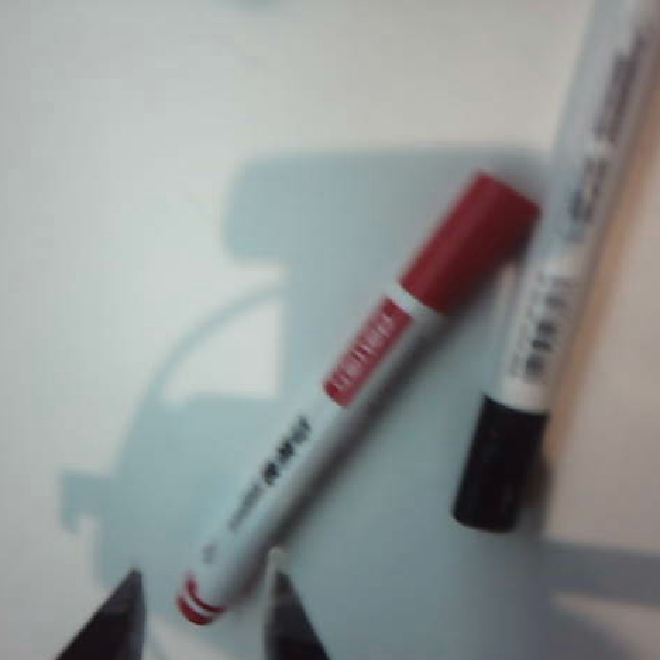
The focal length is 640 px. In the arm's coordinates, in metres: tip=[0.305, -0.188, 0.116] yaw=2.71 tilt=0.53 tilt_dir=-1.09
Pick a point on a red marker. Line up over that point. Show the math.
Red marker: at (363, 388)
Going straight down, the gripper lands at: (356, 442)
Offset right in the picture ≈ 0.002 m
Offset up in the picture ≈ 0.015 m
Picture right, in the arm's axes = (cos(yaw), sin(yaw)) = (cos(2.71), sin(2.71)) = (-0.908, 0.418)
Picture up, in the arm's axes = (-sin(yaw), cos(yaw)) = (-0.418, -0.908)
Move = offset right × picture right + offset up × picture up = 0.002 × (-0.908, 0.418) + 0.015 × (-0.418, -0.908) = (-0.008, -0.013) m
New position = tip + move = (0.305, -0.188) + (-0.008, -0.013) = (0.297, -0.201) m
Distance to move = √((-0.008)² + (-0.013)²) = 0.015 m
Lined up before moving (within 0.02 m)? 0.015 < 0.02, so yes
